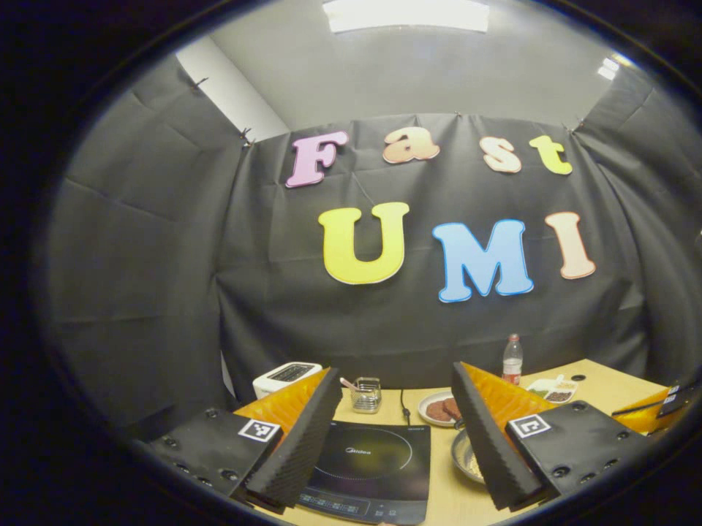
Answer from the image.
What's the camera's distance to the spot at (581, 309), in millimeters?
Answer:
about 545mm
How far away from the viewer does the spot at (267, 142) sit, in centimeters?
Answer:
about 114.3cm
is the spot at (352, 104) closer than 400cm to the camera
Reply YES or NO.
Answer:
YES
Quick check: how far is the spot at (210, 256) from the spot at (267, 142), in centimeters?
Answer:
about 79.1cm
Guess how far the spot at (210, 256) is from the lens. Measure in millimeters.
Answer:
about 940mm
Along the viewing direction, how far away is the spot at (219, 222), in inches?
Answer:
about 40.0in
